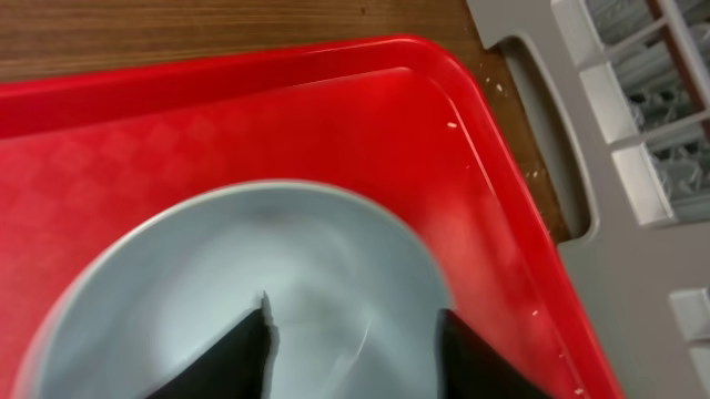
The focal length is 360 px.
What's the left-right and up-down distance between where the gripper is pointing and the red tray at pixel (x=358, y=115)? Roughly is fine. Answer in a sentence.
Move 0 inches to the right and 1 inch up.
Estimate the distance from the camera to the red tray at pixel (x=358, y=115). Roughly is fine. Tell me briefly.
Roughly 8 inches.
